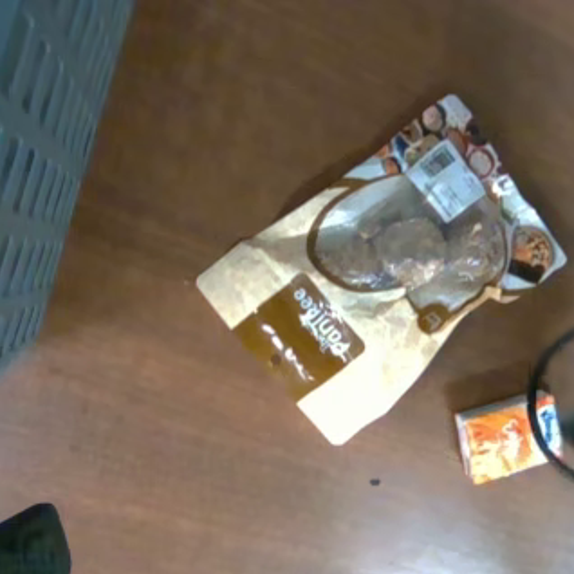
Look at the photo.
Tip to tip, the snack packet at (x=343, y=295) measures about 0.22 m.
